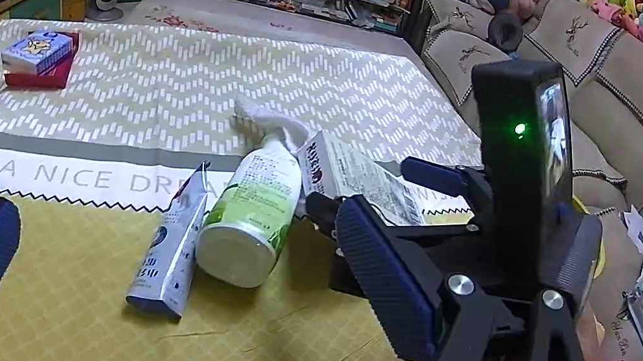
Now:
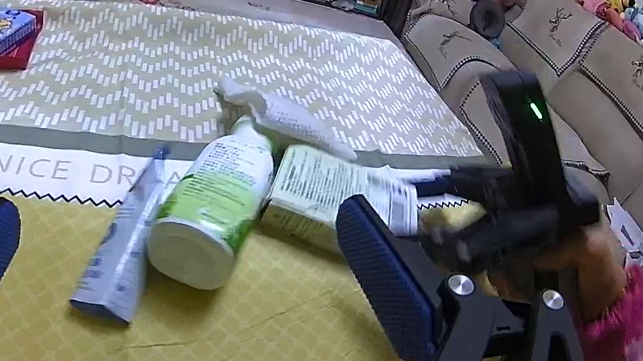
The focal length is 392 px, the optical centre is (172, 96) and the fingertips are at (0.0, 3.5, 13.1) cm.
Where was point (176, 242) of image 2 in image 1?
[224, 245]
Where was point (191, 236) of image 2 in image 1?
[239, 239]
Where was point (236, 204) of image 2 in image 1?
[277, 211]
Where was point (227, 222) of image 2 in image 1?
[271, 227]
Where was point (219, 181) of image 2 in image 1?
[261, 190]
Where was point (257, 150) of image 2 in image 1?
[289, 162]
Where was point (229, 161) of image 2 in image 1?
[268, 172]
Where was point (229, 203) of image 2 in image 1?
[271, 210]
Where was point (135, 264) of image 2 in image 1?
[186, 264]
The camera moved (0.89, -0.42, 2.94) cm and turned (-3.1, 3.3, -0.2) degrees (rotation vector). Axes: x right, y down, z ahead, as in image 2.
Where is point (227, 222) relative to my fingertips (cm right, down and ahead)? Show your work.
In image 1: (271, 227)
Lens distortion: too large to triangulate
Depth ~ 20.2 cm
Right of the camera ~ 3.0 cm
Down from the camera ~ 6.8 cm
Offset = (right, down, depth) - fingertips = (3.0, 6.8, 20.2) - (0.0, 3.5, 13.1) = (3.0, 3.3, 7.1) cm
Between the fingers? no
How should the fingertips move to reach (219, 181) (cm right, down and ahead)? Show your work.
In image 1: (261, 190)
Lens distortion: too large to triangulate
Depth ~ 22.9 cm
Right of the camera = (x - centre x) * depth / focal length = (219 - 172) * 22.9 / 392 = 2.7 cm
Down from the camera = (y - centre y) * depth / focal length = (181 - 96) * 22.9 / 392 = 5.0 cm
Offset = (right, down, depth) - fingertips = (2.7, 5.0, 22.9) - (0.0, 3.5, 13.1) = (2.7, 1.5, 9.8) cm
Between the fingers? no
